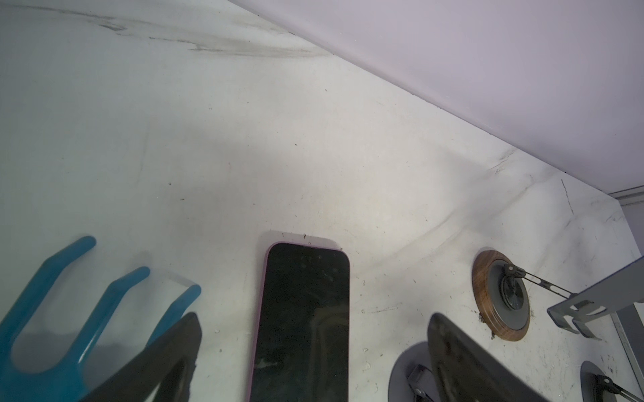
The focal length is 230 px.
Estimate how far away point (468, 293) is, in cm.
25.2
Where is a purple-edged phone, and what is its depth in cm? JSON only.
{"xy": [300, 370], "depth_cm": 15.5}
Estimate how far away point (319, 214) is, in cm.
20.6
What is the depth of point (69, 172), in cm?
14.3
